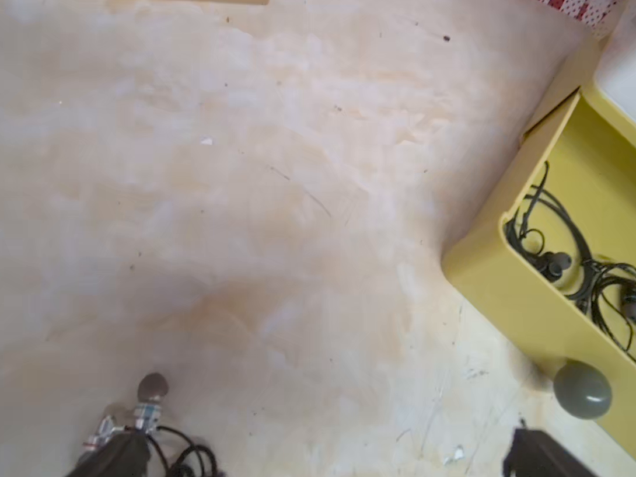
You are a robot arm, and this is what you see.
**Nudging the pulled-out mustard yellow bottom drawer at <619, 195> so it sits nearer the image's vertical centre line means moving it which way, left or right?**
Left

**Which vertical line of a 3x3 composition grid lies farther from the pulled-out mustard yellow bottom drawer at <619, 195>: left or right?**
Left

